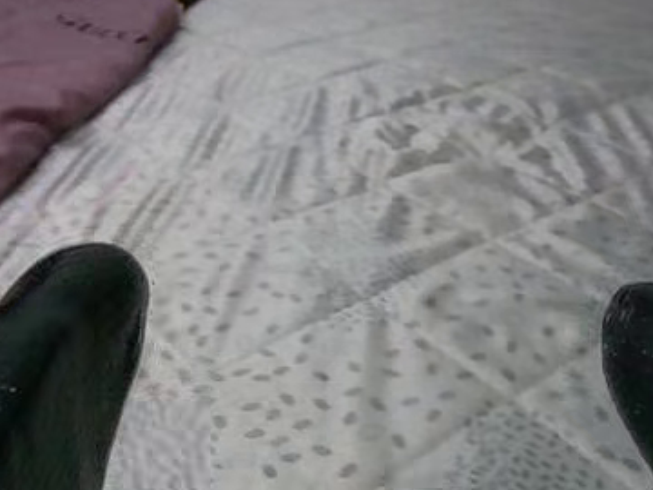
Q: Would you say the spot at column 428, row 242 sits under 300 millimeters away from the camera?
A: No
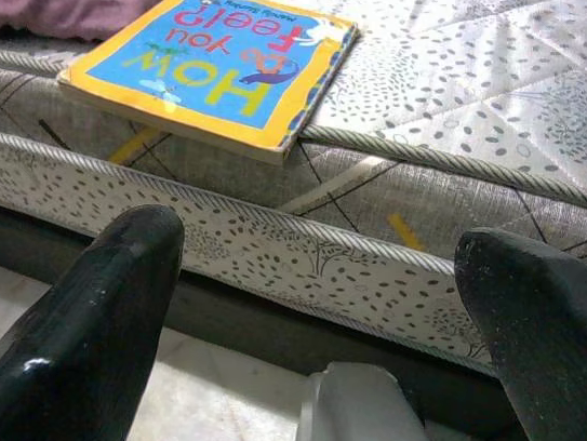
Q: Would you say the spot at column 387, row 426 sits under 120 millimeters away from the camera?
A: No
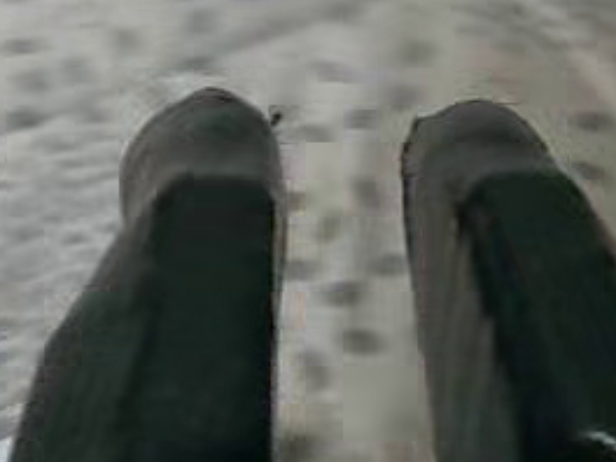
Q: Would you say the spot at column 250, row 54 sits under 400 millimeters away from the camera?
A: Yes
